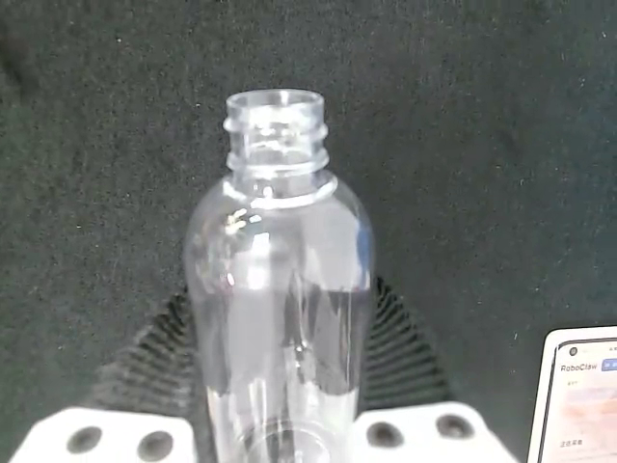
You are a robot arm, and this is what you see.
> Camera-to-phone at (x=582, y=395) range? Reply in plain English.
236 mm or so.
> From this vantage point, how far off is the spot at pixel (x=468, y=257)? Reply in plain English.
About 214 mm from the camera.
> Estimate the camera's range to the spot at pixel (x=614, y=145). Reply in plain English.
Estimated at 219 mm.
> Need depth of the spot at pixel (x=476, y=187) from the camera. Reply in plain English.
Its depth is about 210 mm.
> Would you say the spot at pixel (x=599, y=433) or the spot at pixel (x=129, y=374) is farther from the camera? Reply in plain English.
The spot at pixel (x=599, y=433) sits farther back.
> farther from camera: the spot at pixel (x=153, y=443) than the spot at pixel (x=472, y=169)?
no
